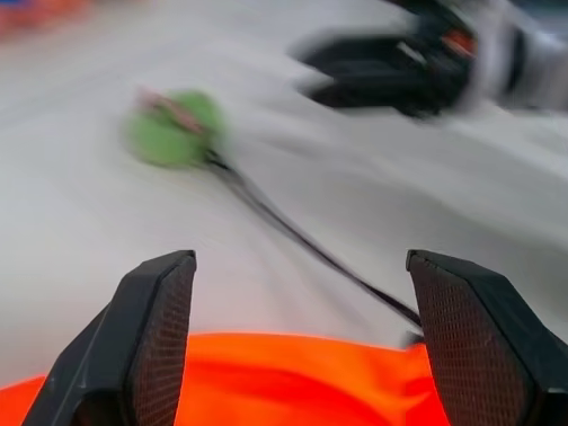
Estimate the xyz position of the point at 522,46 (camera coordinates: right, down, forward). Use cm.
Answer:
(12.9, -9.0, 24.9)

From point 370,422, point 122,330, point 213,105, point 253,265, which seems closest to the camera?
point 122,330

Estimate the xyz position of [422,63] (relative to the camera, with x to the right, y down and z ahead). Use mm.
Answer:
(81, -88, 270)

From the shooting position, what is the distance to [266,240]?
0.838ft

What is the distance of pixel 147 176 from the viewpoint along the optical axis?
0.878ft

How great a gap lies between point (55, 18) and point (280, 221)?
271mm

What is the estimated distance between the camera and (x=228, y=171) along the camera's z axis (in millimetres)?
291

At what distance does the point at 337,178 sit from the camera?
32.0 cm

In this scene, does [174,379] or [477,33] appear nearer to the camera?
[174,379]

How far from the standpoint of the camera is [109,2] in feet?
1.457

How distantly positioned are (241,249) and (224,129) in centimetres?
11.7

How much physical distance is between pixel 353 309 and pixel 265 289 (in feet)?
0.156

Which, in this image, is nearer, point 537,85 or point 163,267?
point 163,267

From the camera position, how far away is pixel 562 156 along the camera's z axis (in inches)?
18.57

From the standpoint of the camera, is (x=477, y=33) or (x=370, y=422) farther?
(x=477, y=33)

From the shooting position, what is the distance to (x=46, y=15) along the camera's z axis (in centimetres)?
35.1

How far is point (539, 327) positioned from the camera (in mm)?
68

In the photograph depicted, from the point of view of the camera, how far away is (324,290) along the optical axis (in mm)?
238

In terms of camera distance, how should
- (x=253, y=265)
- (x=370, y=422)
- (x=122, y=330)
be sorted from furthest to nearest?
(x=253, y=265) > (x=370, y=422) > (x=122, y=330)

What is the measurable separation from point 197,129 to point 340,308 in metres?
0.148

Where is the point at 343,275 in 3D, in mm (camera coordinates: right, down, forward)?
(33, 35, 250)

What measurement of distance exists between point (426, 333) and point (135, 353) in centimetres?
6.2

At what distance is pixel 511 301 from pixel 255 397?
0.431 ft
